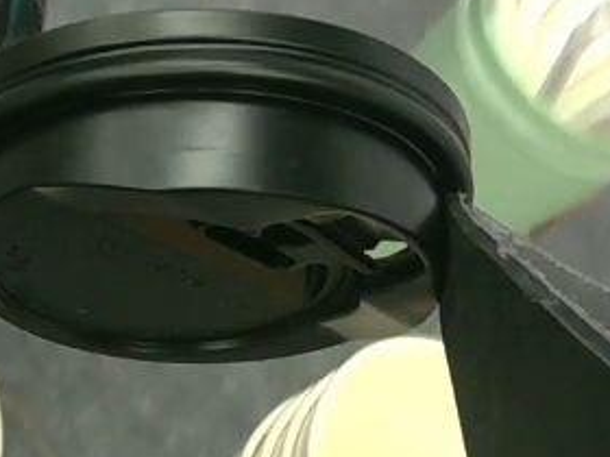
I'm checking: the spot at pixel (203, 107) further than 5 centimetres from the camera?
=> yes
Depth to the spot at pixel (286, 186), please. (in cm) Digits only.
=> 12.1
camera to the spot at pixel (510, 107) distance pls
(in cm) Digits only.
=> 38.8
Out of the spot at pixel (210, 412) and the spot at pixel (3, 79), which is closer in?
=> spot at pixel (3, 79)
What's the camera's distance to the spot at pixel (574, 242)? (in cm) Digits only.
=> 58.2
What's the distance between the spot at pixel (3, 79) and the spot at pixel (510, 107)? (in cm) Digits only.
=> 29.3
What distance separates the spot at pixel (408, 277) from the camera? (in cm) Digits only.
=> 14.7
